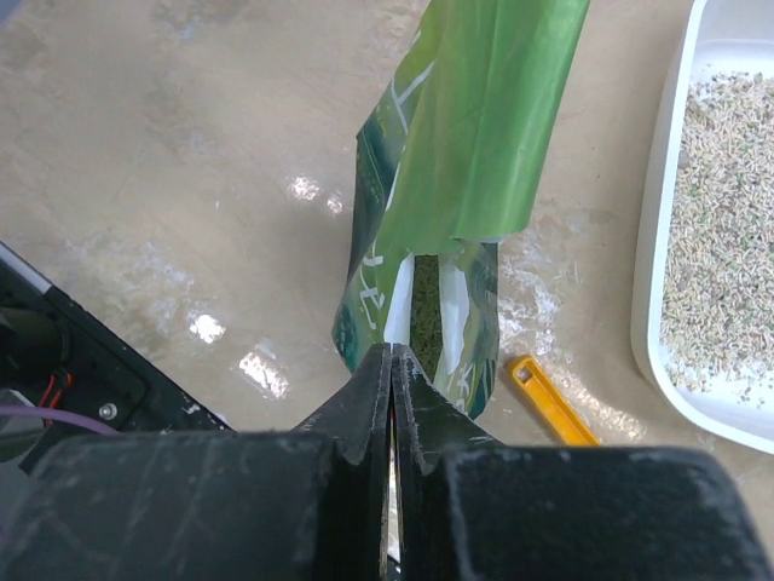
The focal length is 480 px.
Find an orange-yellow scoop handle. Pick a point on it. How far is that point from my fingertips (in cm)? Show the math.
Where the fingertips would meet: pixel (392, 355), depth ≈ 14.9 cm
Orange-yellow scoop handle: pixel (550, 401), depth ≈ 37.7 cm
Ahead = object depth − fingertip depth = 37.7 − 14.9 = 22.8 cm
Right of the fingertips ≈ 12.4 cm
Down from the fingertips ≈ 6.4 cm
Distance = √(ahead² + right² + down²) = √(22.8² + 12.4² + 6.4²) = 26.7 cm
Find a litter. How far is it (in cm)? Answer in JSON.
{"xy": [726, 219], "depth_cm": 38.7}
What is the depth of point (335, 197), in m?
0.418
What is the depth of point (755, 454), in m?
0.376
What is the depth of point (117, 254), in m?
0.418
